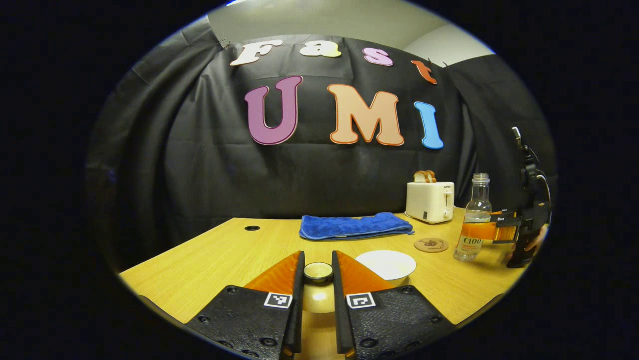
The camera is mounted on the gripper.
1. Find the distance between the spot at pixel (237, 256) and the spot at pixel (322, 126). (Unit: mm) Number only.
576
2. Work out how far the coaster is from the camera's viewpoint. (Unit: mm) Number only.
283
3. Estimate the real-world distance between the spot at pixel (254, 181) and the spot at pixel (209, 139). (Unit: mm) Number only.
303
